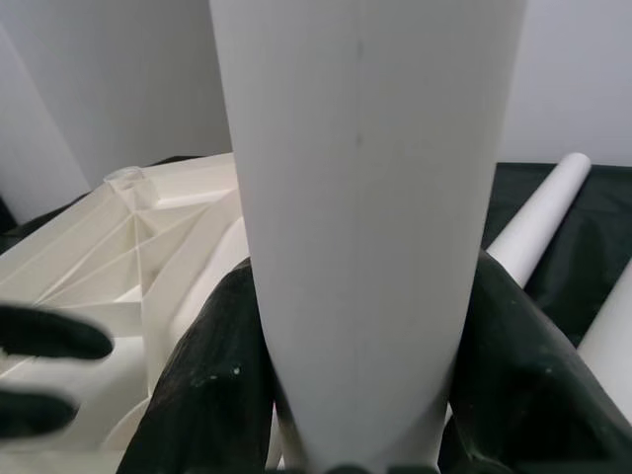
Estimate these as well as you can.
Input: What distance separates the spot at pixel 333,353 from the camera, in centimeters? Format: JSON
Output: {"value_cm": 5.6}
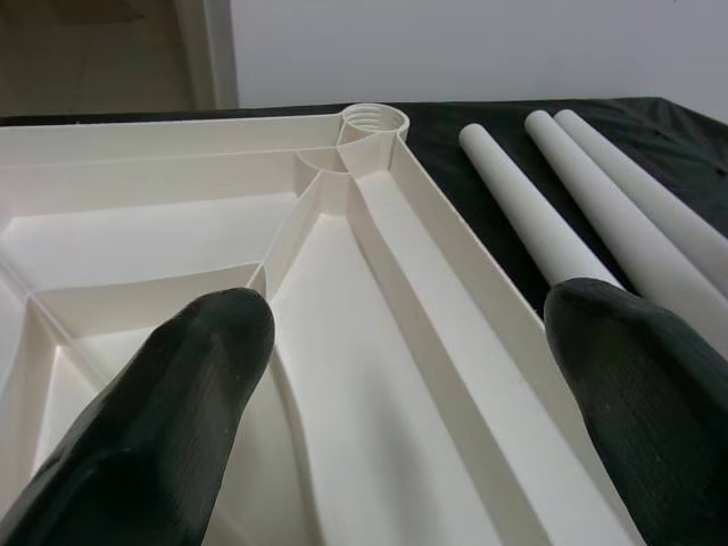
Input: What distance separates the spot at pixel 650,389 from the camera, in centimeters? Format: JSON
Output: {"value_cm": 7.0}
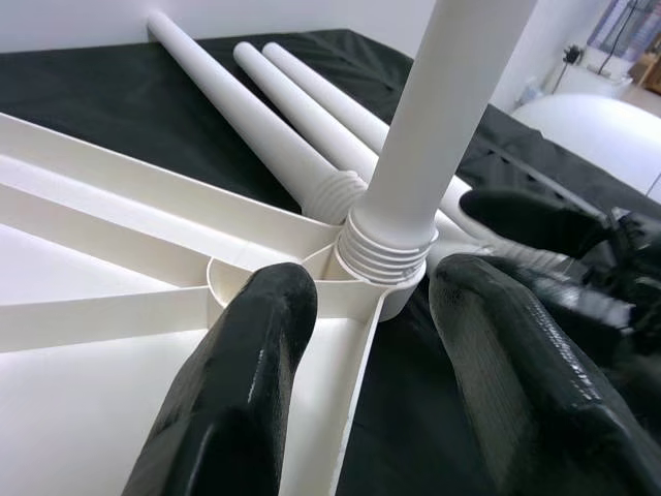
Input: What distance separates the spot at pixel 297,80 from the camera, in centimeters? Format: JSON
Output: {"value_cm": 50.6}
